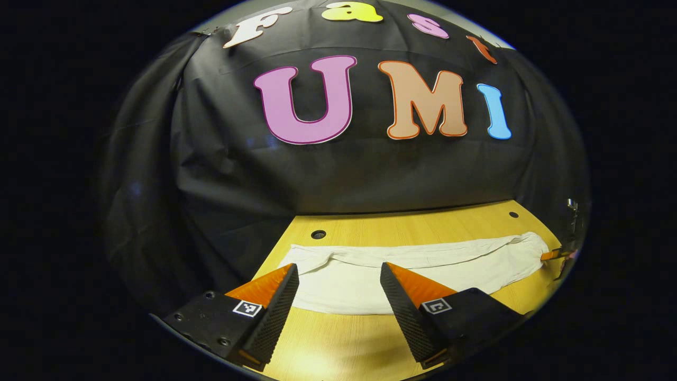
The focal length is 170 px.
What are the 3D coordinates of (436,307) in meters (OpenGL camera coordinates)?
(0.051, -0.065, -0.065)

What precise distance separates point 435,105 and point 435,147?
0.16 meters

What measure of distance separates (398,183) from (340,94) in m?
0.38

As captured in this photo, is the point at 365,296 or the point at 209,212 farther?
the point at 209,212

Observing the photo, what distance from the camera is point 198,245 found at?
508 mm

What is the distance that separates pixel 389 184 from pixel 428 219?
0.22 meters

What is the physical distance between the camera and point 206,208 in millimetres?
536

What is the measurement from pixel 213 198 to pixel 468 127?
1.00 metres

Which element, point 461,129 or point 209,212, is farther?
point 209,212

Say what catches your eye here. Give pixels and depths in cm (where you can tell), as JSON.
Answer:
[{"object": "tabletop", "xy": [318, 233], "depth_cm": 60.4}, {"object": "wooden table", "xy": [344, 338]}]

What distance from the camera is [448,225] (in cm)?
53.4

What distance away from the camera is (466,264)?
343 millimetres

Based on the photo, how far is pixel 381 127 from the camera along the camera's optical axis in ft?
1.50

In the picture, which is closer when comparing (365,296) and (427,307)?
(427,307)

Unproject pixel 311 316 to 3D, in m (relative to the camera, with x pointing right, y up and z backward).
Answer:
(-0.066, -0.282, -0.289)

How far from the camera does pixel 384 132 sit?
1.532 feet

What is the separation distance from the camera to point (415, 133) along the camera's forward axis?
46.4 cm

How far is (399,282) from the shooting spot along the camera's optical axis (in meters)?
0.11
